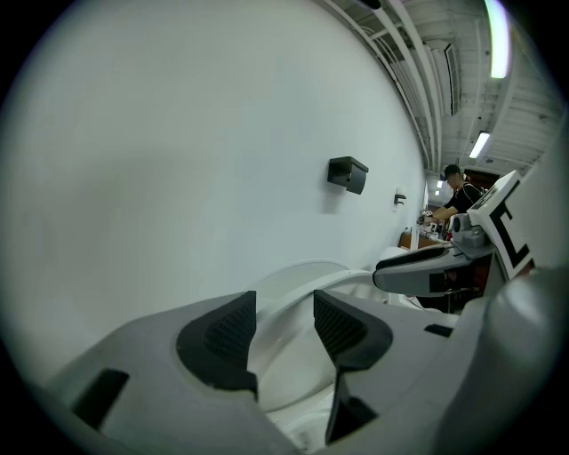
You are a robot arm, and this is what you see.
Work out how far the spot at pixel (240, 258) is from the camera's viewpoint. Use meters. 0.408 m
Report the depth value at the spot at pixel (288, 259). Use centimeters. 52.0 cm
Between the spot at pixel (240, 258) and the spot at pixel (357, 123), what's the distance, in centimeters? 88.8 cm
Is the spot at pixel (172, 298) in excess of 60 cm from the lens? no
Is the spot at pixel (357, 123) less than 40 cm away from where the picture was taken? no
